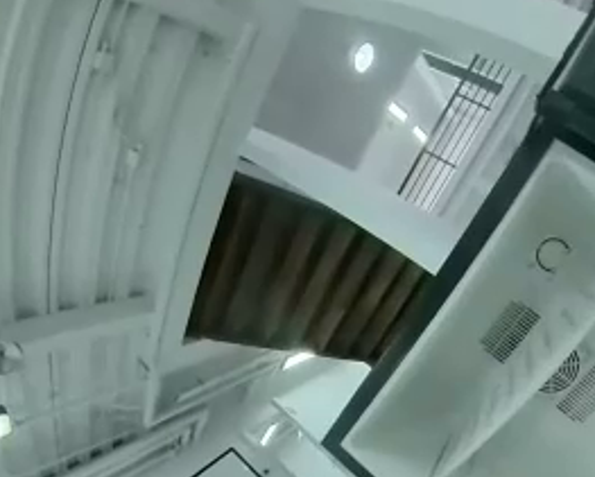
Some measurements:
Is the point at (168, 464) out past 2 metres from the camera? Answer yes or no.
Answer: Yes.
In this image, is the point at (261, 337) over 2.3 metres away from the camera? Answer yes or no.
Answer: Yes.
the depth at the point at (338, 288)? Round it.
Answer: ~3.0 metres.
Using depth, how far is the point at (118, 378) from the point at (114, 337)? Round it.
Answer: ~0.4 metres.
